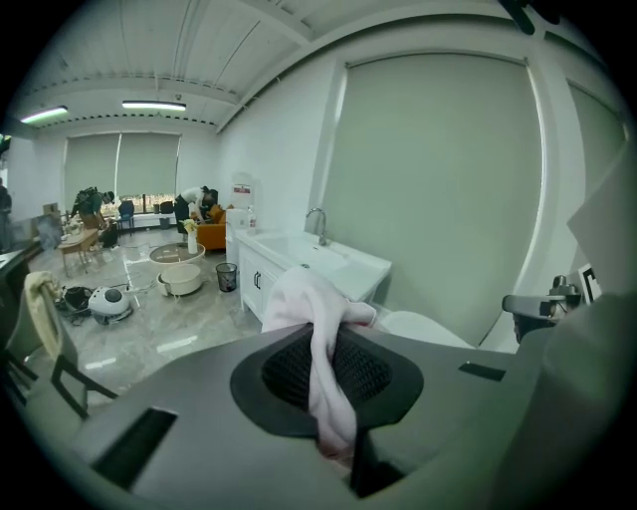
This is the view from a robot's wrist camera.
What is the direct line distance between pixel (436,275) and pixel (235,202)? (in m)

2.24

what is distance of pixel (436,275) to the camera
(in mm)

836

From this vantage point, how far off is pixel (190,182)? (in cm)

313

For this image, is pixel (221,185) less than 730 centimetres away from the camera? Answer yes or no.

yes

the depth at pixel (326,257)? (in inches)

41

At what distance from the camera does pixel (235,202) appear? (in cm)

176

